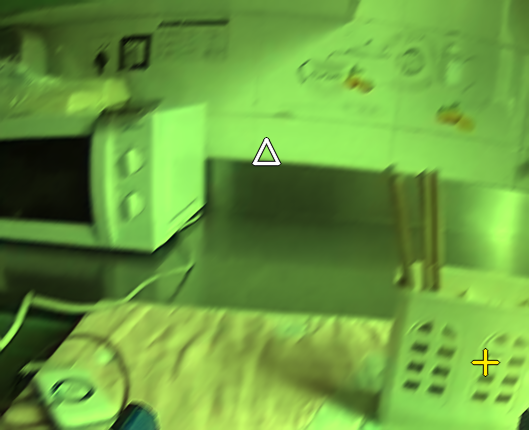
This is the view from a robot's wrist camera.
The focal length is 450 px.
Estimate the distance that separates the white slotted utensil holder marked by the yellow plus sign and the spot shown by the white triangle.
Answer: 819 mm
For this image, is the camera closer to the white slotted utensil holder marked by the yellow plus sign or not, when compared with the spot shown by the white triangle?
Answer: yes
